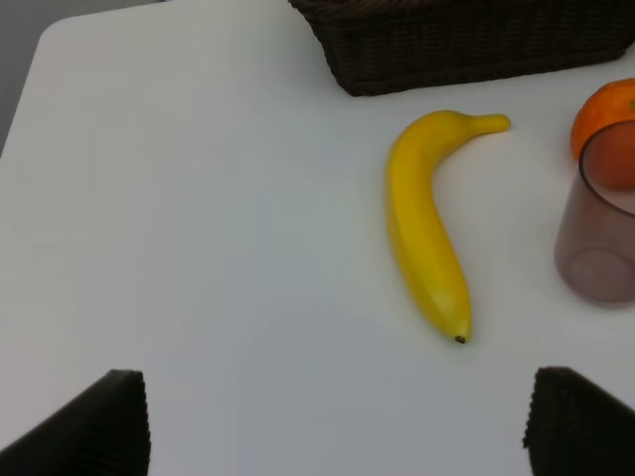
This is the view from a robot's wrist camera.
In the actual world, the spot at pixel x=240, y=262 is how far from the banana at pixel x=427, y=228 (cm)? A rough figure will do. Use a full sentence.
A string stretched from the spot at pixel x=240, y=262 to the banana at pixel x=427, y=228 would measure 14 cm.

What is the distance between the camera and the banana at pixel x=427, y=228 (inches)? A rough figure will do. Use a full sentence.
The banana at pixel x=427, y=228 has a depth from the camera of 16 in.

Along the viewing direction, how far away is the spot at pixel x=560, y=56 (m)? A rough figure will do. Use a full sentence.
In camera coordinates, the spot at pixel x=560, y=56 has a depth of 0.49 m.

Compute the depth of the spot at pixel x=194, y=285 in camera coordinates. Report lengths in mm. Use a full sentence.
The distance from the camera to the spot at pixel x=194, y=285 is 429 mm.

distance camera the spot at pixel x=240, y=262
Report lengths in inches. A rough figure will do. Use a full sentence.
The distance between the lens and the spot at pixel x=240, y=262 is 17 in.

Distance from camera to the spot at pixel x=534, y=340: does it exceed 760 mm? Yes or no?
No

